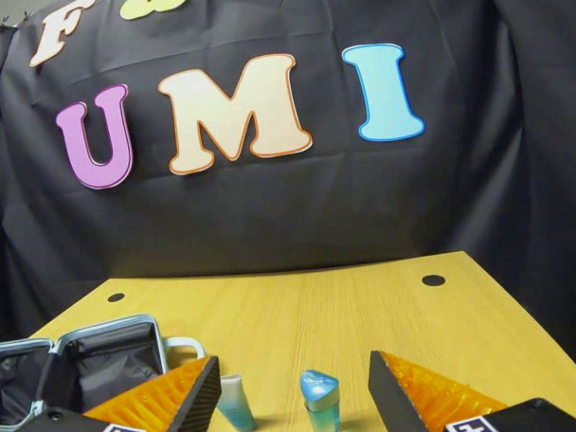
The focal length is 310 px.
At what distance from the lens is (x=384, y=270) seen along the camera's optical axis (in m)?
0.740

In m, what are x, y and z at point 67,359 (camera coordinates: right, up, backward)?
(-0.431, -0.307, -0.407)

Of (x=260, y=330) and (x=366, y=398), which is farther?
(x=260, y=330)

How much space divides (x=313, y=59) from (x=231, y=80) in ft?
0.711

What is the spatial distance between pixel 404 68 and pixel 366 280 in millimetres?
627

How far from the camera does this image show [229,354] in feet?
1.636

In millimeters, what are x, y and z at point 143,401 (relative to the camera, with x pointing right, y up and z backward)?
(-59, -83, -90)

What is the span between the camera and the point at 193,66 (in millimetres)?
696

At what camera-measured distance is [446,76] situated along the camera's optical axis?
0.654 meters

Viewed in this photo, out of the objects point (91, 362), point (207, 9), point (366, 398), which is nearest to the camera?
point (366, 398)

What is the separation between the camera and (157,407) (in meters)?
0.087

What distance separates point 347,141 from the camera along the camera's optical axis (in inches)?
28.22

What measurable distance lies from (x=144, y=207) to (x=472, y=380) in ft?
2.861

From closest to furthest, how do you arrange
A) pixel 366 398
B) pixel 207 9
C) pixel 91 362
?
pixel 366 398 → pixel 91 362 → pixel 207 9

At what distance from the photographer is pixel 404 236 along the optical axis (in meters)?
0.764

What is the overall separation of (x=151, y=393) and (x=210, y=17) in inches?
36.67

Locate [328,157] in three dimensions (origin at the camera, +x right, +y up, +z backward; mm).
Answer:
(98, 162, -728)

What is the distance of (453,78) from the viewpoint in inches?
25.70

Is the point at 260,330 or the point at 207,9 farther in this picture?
the point at 207,9

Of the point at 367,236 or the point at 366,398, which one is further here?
the point at 367,236

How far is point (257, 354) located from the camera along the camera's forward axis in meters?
0.493

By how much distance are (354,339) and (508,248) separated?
62.8cm

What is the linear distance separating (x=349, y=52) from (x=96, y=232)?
93.9 centimetres
